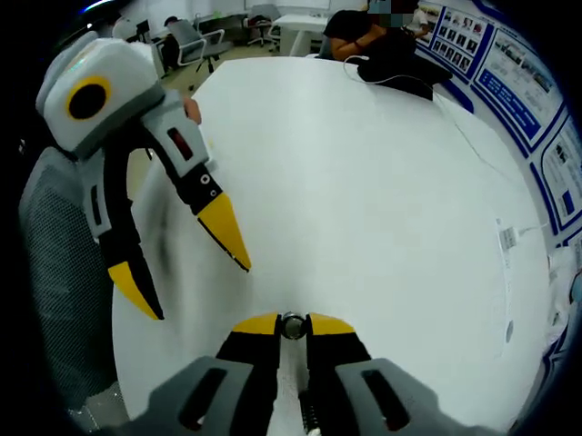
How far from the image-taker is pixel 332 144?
0.226 meters

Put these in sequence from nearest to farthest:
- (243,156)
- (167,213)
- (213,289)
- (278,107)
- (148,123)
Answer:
(148,123), (213,289), (167,213), (243,156), (278,107)

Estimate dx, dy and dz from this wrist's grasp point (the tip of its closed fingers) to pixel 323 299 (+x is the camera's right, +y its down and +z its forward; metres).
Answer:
(0.021, 0.002, 0.029)

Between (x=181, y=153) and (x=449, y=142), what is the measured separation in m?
0.440

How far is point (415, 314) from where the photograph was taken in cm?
14.8

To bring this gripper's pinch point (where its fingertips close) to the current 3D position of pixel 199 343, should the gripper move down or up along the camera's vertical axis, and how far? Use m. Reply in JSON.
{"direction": "down", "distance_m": 0.043}

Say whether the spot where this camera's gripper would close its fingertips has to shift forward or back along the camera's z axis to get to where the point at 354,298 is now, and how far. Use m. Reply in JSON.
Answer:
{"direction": "forward", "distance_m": 0.029}

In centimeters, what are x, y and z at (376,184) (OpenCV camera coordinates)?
(9.6, -4.6, 20.5)

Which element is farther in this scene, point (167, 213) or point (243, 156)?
point (243, 156)

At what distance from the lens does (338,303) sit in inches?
6.02

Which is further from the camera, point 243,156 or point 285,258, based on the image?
point 243,156

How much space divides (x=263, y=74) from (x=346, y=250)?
0.392 meters

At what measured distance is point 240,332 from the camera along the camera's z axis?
0.075 m

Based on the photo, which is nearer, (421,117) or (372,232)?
(372,232)

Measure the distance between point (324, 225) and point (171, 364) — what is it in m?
0.206

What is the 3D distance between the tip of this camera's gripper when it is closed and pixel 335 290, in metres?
0.045

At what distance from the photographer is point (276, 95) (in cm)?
27.3

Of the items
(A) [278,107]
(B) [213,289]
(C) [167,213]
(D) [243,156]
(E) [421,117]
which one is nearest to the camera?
(B) [213,289]

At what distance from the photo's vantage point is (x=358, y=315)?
0.149 m

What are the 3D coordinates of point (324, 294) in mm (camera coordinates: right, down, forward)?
(26, 60, 156)

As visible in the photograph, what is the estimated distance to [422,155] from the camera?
0.236m

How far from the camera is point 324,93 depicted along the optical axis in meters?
0.285

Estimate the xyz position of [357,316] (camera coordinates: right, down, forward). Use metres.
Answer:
(0.056, 0.081, 0.148)

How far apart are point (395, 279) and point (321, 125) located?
0.215 metres

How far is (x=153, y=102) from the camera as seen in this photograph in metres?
0.072

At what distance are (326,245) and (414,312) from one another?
11.4 cm
